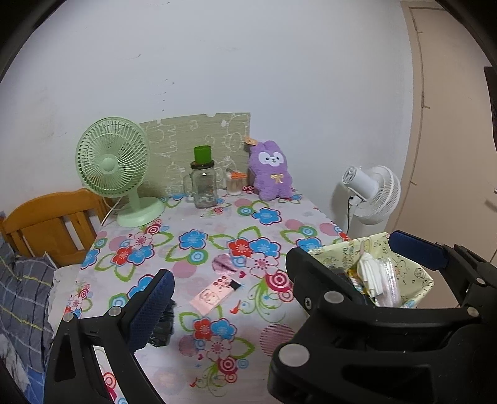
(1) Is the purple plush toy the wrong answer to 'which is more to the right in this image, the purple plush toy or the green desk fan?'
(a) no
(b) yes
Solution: a
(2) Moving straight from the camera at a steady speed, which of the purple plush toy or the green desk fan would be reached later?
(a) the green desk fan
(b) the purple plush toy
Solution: b
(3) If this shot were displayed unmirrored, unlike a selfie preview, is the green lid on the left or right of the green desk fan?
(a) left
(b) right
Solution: b
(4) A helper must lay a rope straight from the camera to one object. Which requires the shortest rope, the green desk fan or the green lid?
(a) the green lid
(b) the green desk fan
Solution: b
